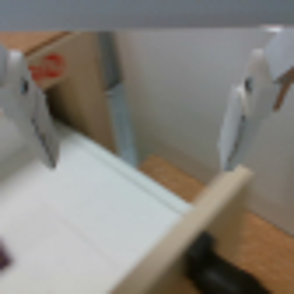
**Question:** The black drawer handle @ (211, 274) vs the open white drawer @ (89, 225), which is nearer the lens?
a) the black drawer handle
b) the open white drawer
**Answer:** a

